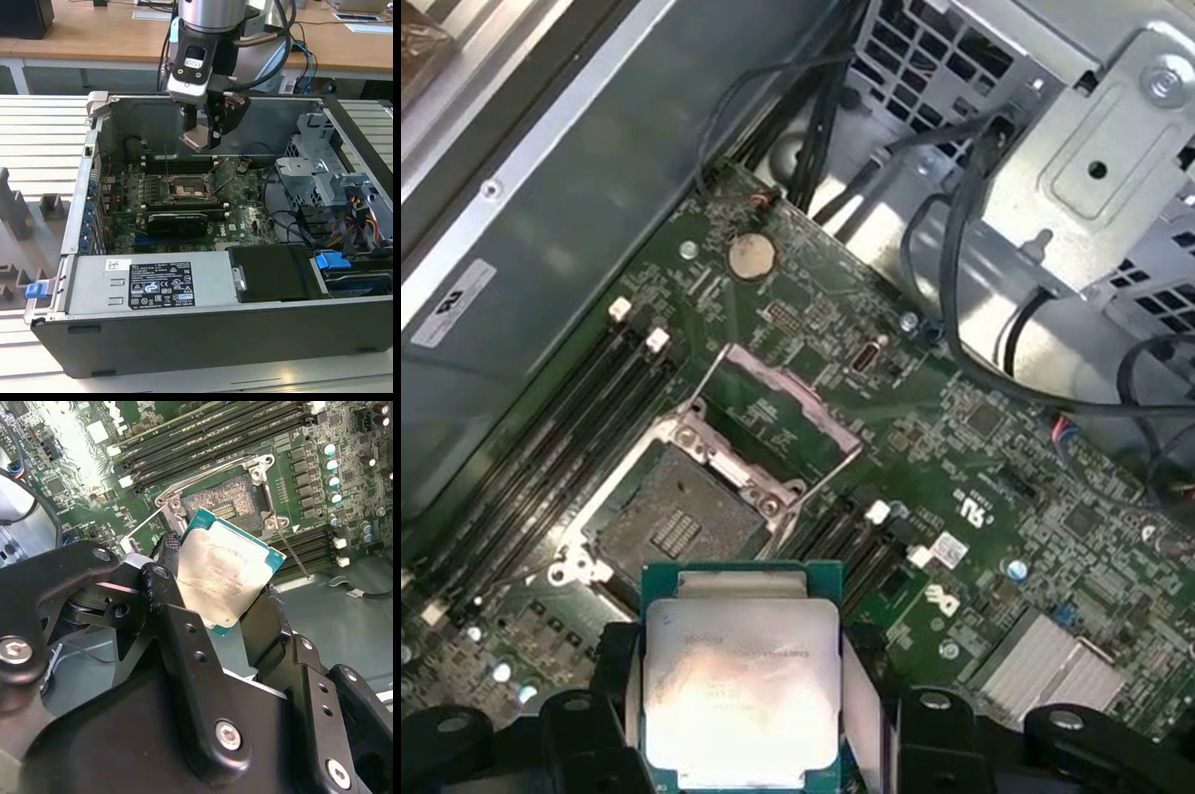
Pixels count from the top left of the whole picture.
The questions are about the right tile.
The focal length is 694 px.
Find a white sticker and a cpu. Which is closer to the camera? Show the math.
White sticker: at (457, 303), depth ≈ 19.8 cm
Cpu: at (739, 686), depth ≈ 15.1 cm
Compare the depths: 15.1 < 19.8
Answer: cpu
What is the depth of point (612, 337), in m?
0.299
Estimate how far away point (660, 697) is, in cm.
15.1
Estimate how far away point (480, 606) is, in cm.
29.8
